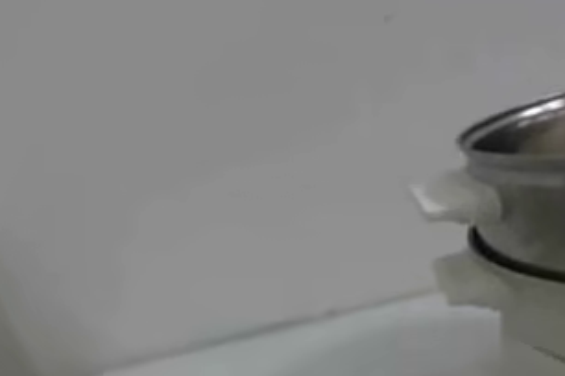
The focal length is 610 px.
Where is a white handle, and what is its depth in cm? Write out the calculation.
Pixel: (453, 196)
Endpoints: (414, 197), (497, 197)
Size in pixels = 497 - 414 = 83 px
Real size ≈ 5.3 cm
Distance from the camera = focal length · real size / size in pixels = 610 · 5.3 / 83 = 39.0 cm
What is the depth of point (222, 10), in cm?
65.8
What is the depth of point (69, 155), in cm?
69.9
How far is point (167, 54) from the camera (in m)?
0.670
